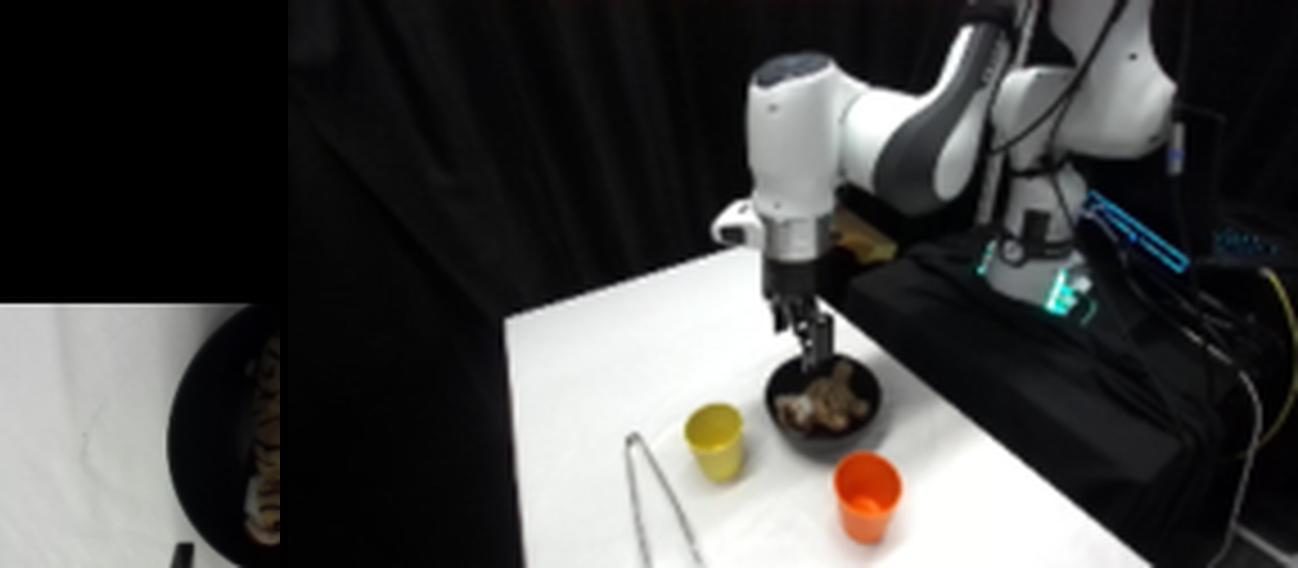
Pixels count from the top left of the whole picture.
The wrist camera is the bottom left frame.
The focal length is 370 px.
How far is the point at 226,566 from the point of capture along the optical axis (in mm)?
285

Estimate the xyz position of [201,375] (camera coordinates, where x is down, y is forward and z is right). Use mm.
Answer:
(-31, 227, 36)

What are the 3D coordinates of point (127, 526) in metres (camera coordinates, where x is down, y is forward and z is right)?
(0.079, 0.302, -0.011)

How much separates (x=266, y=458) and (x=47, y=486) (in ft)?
0.578

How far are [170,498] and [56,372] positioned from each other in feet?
0.403

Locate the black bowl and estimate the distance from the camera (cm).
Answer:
(198, 461), 24.6 cm

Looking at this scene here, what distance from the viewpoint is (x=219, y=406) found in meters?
0.260

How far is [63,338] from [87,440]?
7.2 cm

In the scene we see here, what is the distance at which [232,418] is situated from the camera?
26.8 cm

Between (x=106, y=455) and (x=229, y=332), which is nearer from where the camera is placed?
(x=229, y=332)

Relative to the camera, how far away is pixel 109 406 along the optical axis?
29.3 cm

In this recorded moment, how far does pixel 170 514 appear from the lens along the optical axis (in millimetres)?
291

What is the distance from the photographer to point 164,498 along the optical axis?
291mm

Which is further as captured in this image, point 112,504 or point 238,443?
point 112,504

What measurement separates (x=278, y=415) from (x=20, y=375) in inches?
7.44

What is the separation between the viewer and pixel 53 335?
0.296m

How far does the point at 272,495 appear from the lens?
8.90 inches

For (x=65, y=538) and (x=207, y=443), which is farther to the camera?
(x=65, y=538)
